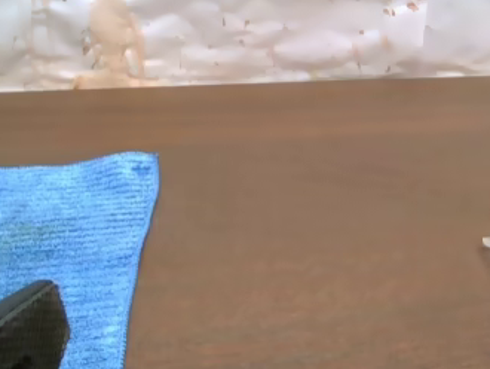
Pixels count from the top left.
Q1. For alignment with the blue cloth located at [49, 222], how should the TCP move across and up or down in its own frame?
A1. 20.0 cm left; 16.0 cm down.

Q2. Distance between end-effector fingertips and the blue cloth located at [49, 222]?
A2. 34.1 cm.

